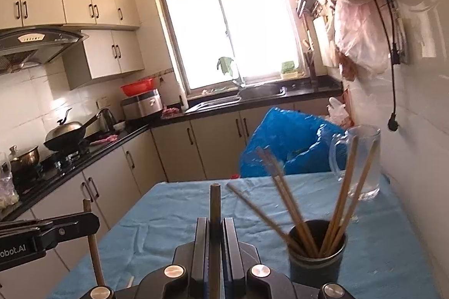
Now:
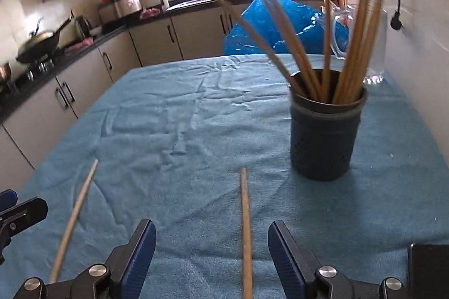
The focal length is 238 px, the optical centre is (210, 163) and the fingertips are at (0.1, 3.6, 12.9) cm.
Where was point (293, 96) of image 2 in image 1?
[289, 251]
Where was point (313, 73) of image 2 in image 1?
[305, 226]
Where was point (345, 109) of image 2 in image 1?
[328, 259]
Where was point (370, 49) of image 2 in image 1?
[357, 198]
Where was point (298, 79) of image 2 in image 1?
[293, 234]
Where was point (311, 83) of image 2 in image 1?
[304, 236]
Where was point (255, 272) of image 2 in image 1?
out of view
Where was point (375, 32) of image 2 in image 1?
[362, 180]
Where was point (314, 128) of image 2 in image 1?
[305, 272]
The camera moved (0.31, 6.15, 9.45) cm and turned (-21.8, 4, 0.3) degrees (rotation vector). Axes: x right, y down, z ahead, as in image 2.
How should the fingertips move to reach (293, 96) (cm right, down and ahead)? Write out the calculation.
Match in image 1: (289, 251)
Lens distortion: too large to triangulate
Estimated depth ≈ 20.2 cm
Right of the camera ≈ 7.6 cm
Down from the camera ≈ -6.1 cm
From the fingertips = (right, down, depth) − fingertips = (7.6, -6.1, 20.2) − (0.1, 3.6, 12.9) = (7.5, -9.7, 7.3) cm
Is that point where the fingertips would close? no
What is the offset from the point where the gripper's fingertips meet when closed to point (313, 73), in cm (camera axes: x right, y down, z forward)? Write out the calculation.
Match in image 1: (305, 226)
Lens distortion: too large to triangulate
Estimated depth ≈ 22.1 cm
Right of the camera ≈ 10.8 cm
Down from the camera ≈ -9.5 cm
From the fingertips = (right, down, depth) − fingertips = (10.8, -9.5, 22.1) − (0.1, 3.6, 12.9) = (10.7, -13.1, 9.2) cm
Is that point where the fingertips would close? no
